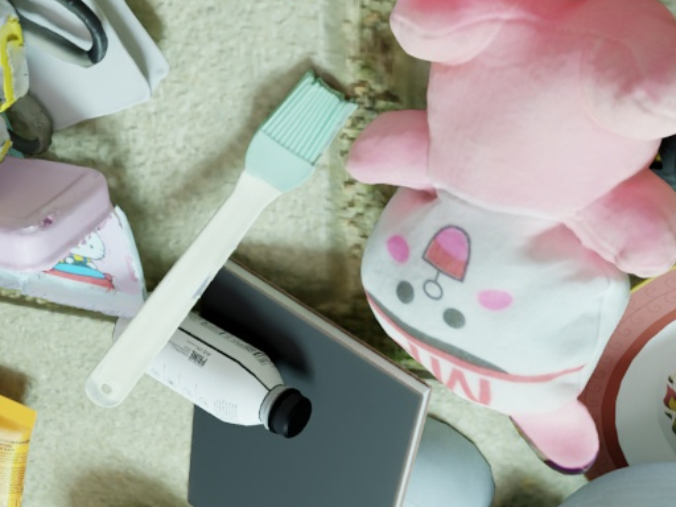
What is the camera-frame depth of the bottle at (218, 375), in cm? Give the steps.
Edge pixels: (168, 340), (304, 428)
Actual size parallel to the image plane ≈ 8.5 cm
Size in pixels = √((304 − 168)² + (428 − 340)²) = 162 px
Focal length ≈ 1210 px
Distance from the camera = focal length × actual size / size in pixels = 1210 × 8.5 / 162 = 63.5 cm
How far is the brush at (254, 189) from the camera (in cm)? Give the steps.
Edge pixels: (333, 89), (91, 401)
Actual size parallel to the image plane ≈ 19.4 cm
Size in pixels = √((333 − 91)² + (401 − 89)²) = 395 px
Distance from the camera = focal length × actual size / size in pixels = 1210 × 19.4 / 395 = 59.4 cm
